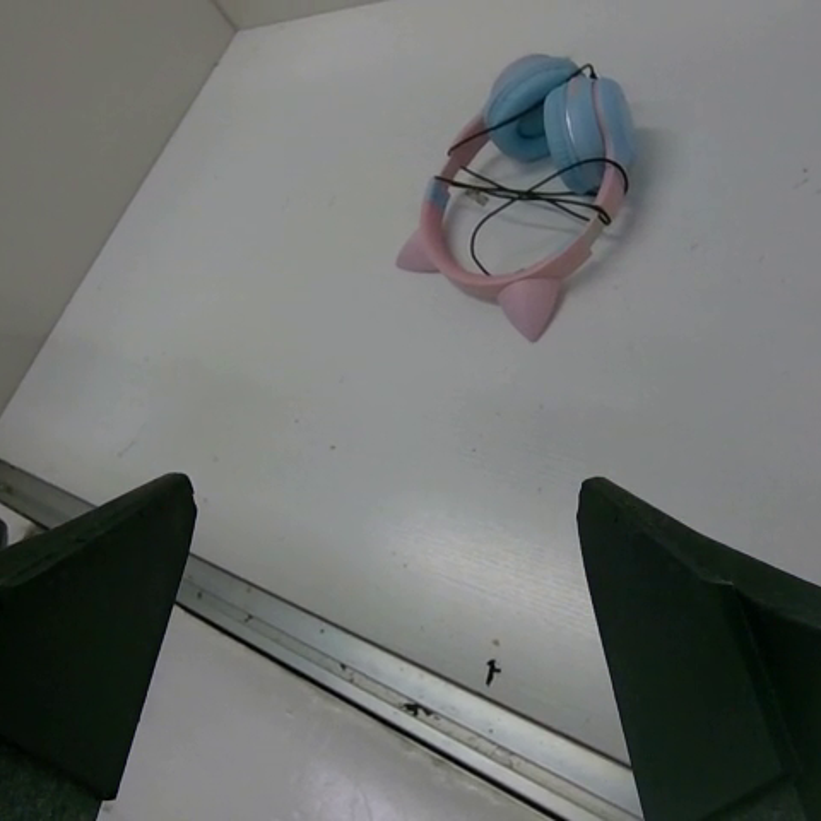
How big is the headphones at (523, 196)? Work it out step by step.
Actual span ≈ 18.5 cm
Edge pixels: (466, 290), (596, 77)
Span in the image = √((596 − 466)² + (290 − 77)²) = 250 px
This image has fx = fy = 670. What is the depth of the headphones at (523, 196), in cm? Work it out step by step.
Depth = focal length × actual span / span in the image = 670 × 18.5 / 250 = 49.6 cm
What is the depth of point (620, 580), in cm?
12.1
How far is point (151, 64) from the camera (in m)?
0.899
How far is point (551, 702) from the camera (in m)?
0.394
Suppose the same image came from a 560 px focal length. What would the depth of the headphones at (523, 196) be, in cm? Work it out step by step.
Depth = focal length × actual span / span in the image = 560 × 18.5 / 250 = 41.4 cm
